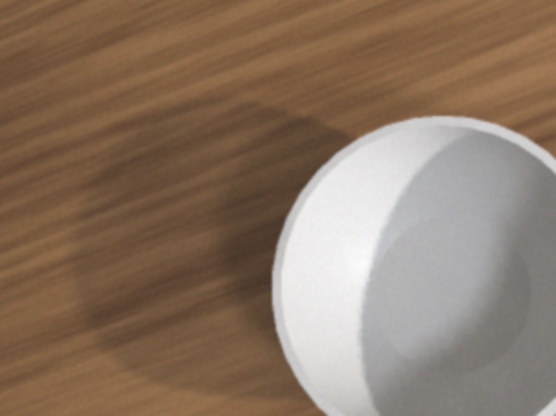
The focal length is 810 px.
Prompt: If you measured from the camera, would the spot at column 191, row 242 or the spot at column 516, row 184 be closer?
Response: The spot at column 516, row 184

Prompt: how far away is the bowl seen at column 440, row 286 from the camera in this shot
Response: 26.6 centimetres

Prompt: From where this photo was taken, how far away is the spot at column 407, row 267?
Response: 27.1 centimetres

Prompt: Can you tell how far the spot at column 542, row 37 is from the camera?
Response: 27.6 centimetres

